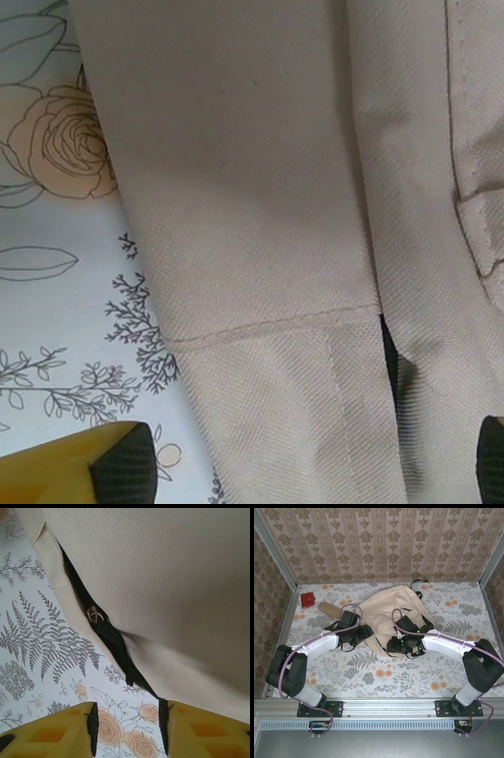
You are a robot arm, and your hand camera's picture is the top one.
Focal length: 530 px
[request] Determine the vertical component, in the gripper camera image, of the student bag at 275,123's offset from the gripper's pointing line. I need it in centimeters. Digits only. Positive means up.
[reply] 4.5
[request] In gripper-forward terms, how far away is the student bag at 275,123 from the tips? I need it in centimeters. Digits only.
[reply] 4.8
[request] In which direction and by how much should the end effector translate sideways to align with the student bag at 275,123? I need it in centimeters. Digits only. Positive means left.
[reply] 0.9
